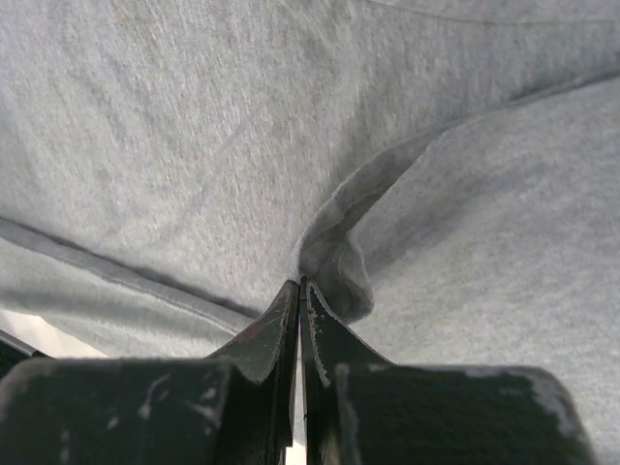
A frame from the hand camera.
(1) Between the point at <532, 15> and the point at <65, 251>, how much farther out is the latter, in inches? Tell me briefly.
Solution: The point at <65, 251> sits deeper in the scene than the point at <532, 15>, by 7.3 inches.
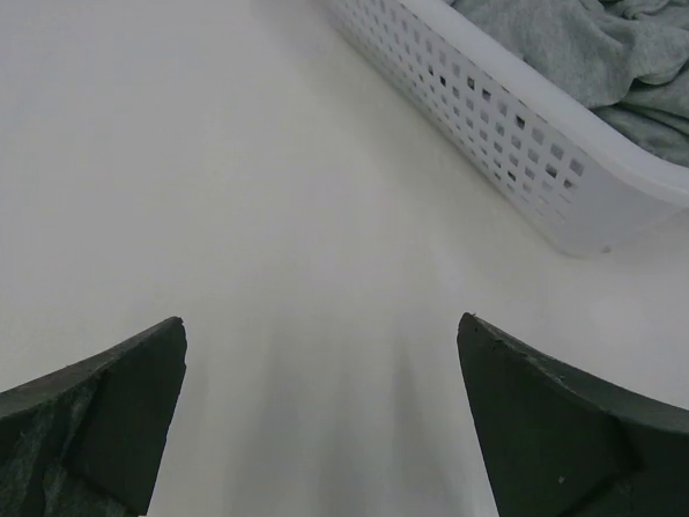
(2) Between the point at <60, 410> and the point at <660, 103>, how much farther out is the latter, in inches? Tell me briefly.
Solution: The point at <660, 103> sits deeper in the scene than the point at <60, 410>, by 7.0 inches.
